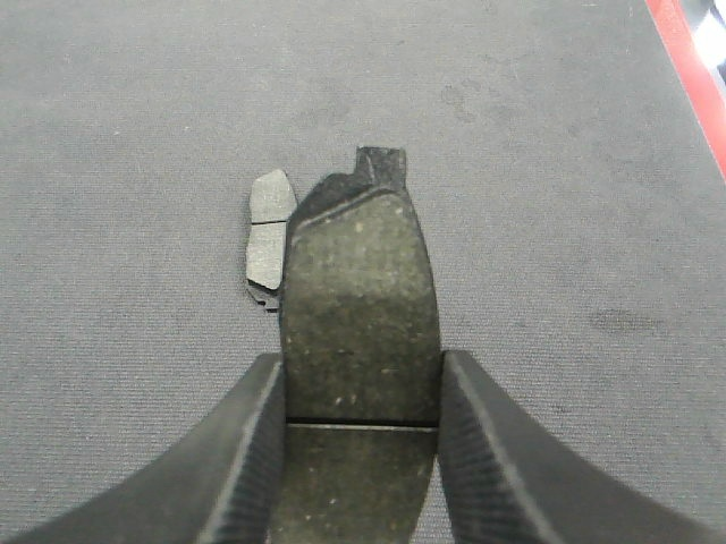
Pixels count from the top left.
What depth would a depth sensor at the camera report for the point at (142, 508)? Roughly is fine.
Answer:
3 in.
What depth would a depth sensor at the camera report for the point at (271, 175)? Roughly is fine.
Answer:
16 in.
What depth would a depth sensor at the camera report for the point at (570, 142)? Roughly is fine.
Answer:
17 in.
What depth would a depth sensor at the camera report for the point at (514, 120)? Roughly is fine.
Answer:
18 in.
